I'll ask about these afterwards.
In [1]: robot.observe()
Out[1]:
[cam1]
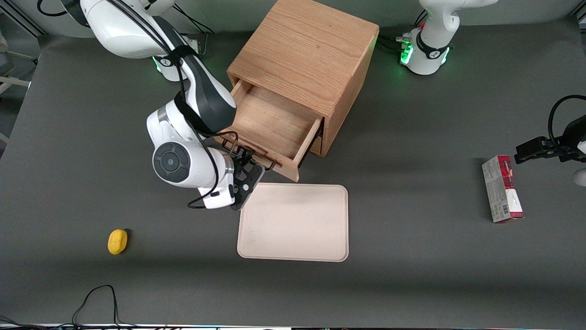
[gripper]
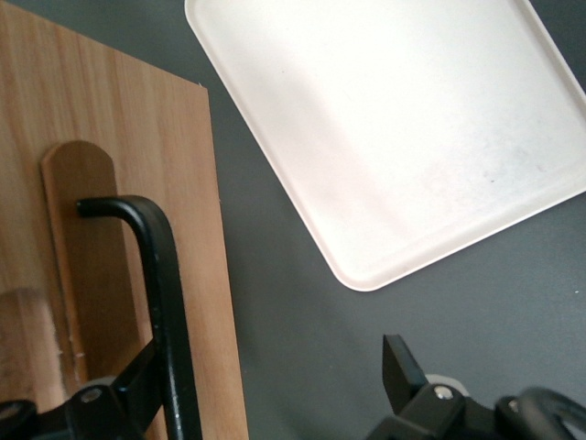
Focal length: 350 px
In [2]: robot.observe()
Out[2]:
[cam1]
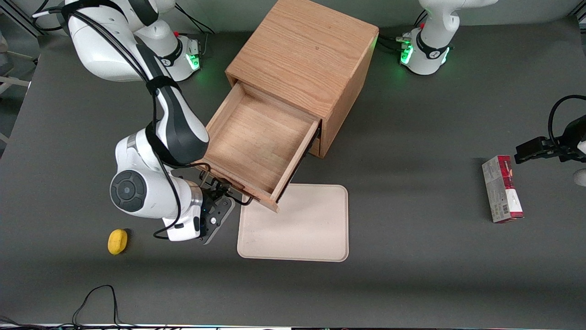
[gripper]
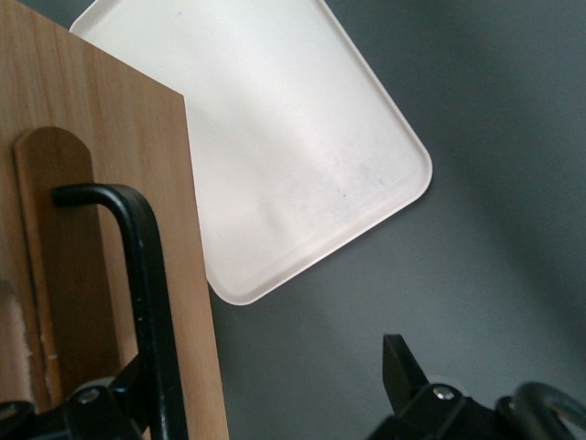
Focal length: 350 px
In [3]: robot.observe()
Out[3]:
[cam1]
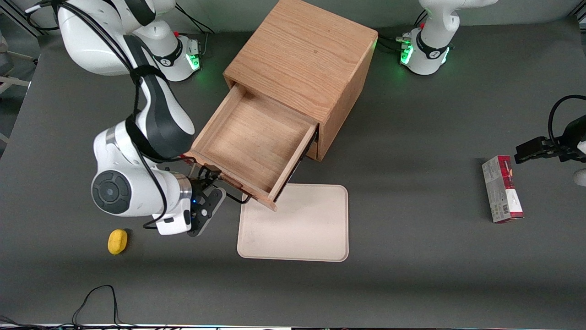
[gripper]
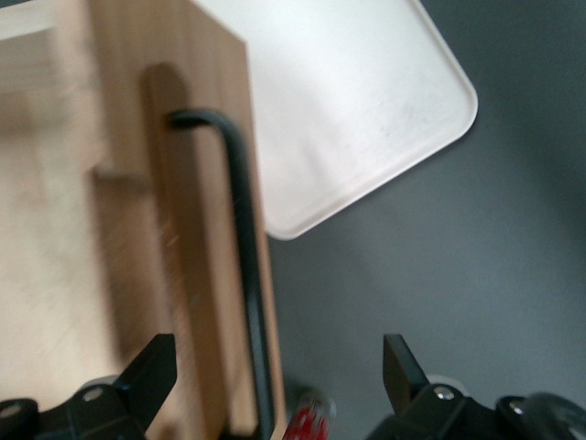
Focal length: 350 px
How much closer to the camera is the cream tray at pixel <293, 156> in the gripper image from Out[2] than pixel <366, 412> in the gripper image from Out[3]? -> 0.078 m
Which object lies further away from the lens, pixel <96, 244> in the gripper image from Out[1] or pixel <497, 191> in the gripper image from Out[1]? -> pixel <497, 191> in the gripper image from Out[1]
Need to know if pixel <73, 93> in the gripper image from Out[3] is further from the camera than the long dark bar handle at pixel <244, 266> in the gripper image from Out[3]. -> no
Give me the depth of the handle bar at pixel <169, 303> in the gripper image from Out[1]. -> roughly 0.123 m
